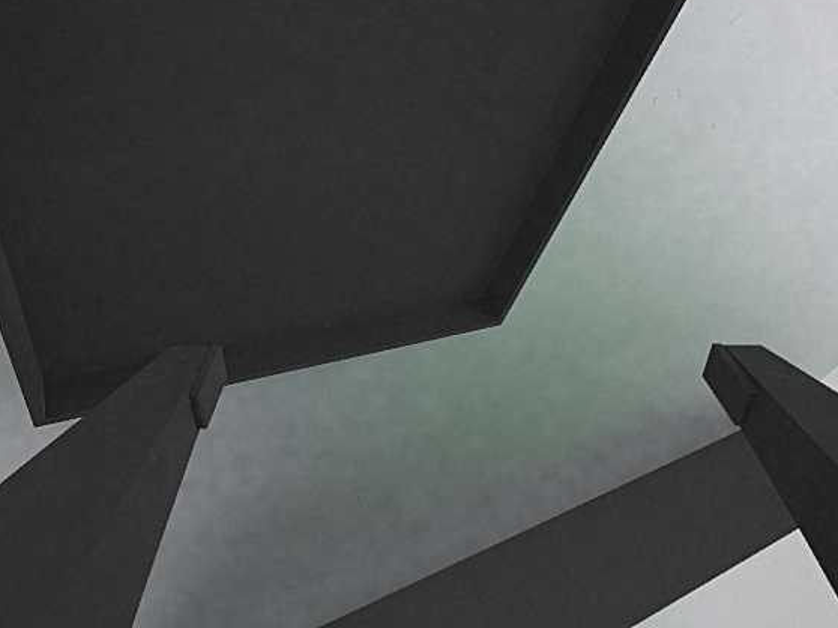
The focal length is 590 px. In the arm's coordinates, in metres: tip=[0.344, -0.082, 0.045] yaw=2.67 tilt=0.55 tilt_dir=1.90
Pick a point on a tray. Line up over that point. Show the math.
Tray: at (268, 113)
Where the gripper would land: (302, 73)
Offset right in the image ~ -0.013 m
Offset up in the image ~ -0.011 m
Image right, in the arm's axes = (cos(yaw), sin(yaw)) = (cos(2.67), sin(2.67)) = (-0.891, 0.454)
Image up, in the arm's axes = (-sin(yaw), cos(yaw)) = (-0.454, -0.891)
Move = offset right * image right + offset up * image up = -0.013 * (-0.891, 0.454) + (-0.011) * (-0.454, -0.891) = (0.017, 0.004) m
Goal = tip + move = (0.344, -0.082) + (0.017, 0.004) = (0.361, -0.078) m
Distance to move = sqrt(0.017**2 + 0.004**2) = 0.017 m
Lined up before moving (within 0.02 m)? 0.017 < 0.02, so yes
